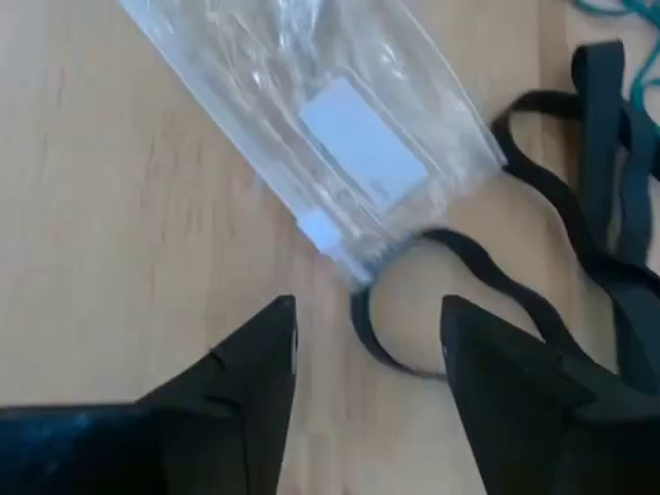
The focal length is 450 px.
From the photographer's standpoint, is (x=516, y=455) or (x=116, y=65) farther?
(x=116, y=65)

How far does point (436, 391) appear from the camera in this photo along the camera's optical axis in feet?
0.536

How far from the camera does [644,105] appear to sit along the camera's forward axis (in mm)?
209

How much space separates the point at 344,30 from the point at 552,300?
0.139 m

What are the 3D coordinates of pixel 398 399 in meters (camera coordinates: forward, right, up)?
(0.160, 0.025, -0.055)

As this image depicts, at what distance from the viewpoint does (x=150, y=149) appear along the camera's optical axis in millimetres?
160

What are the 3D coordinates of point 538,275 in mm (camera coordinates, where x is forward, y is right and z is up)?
(181, 85, -11)

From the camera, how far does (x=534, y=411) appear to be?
0.224ft

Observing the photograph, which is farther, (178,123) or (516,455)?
(178,123)

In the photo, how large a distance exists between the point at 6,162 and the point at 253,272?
9.0 centimetres

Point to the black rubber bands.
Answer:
(627, 275)

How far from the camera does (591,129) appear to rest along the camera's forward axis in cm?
18.2

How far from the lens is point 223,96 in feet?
0.555

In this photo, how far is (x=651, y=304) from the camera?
0.538ft

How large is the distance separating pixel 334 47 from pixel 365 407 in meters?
0.140

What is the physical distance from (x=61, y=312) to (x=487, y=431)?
132mm

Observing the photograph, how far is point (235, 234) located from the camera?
16.0cm
